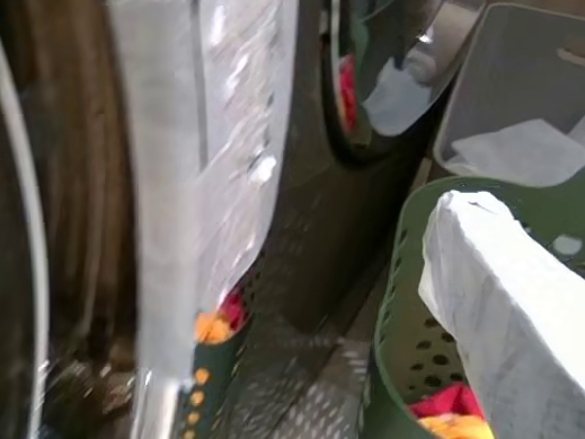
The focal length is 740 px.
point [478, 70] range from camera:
92.1cm
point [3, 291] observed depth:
25.8cm
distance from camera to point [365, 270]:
64.1cm
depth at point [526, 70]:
92.0cm
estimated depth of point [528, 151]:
88.2cm
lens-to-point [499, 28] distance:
88.9cm
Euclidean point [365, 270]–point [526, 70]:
40.5cm
